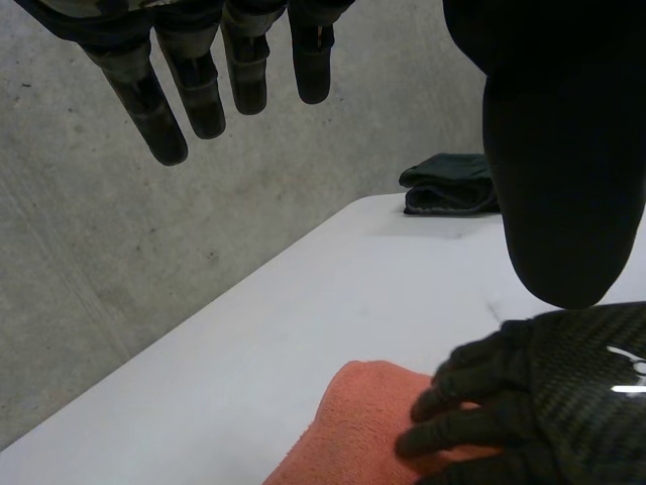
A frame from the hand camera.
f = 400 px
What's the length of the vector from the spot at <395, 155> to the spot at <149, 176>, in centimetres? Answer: 72.2 centimetres
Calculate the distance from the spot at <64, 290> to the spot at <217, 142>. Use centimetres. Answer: 36.3 centimetres
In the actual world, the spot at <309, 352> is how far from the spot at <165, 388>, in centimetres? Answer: 20.8 centimetres
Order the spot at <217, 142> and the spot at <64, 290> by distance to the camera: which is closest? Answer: the spot at <64, 290>
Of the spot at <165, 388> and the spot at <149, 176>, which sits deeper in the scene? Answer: the spot at <149, 176>
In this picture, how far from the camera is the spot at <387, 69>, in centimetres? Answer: 113.0 centimetres
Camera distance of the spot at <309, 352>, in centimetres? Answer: 47.5 centimetres
